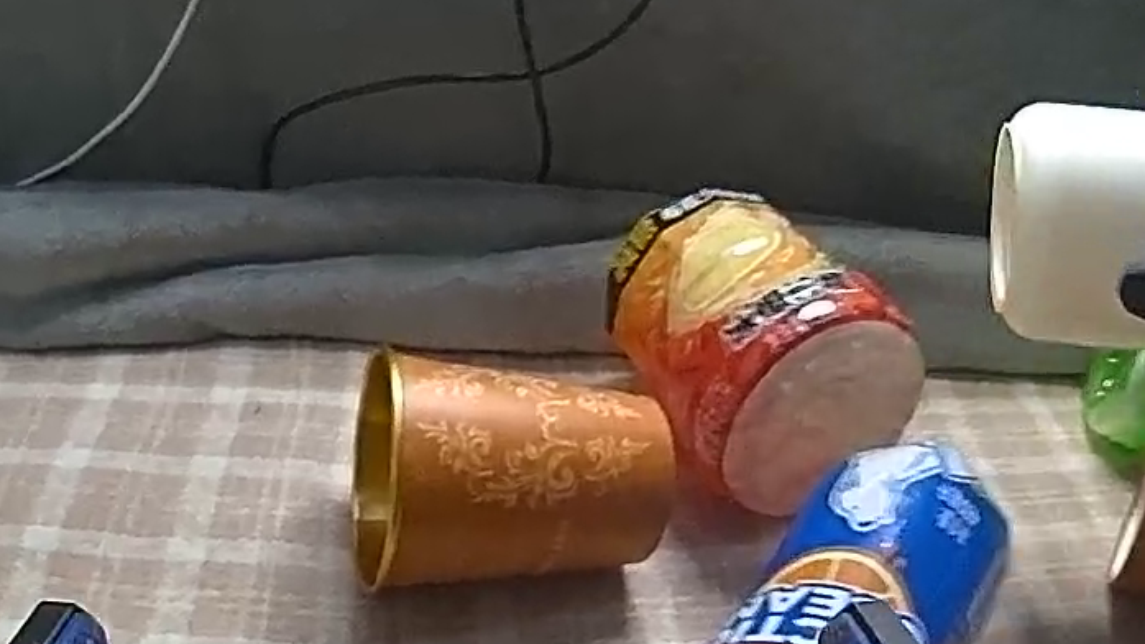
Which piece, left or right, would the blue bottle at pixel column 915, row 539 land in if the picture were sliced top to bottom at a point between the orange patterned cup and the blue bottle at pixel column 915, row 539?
Right.

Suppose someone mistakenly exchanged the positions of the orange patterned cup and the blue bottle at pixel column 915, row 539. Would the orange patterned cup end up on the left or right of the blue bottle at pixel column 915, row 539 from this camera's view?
Right.

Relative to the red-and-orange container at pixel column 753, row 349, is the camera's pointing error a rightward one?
No.

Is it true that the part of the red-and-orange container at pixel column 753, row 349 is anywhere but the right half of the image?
No.

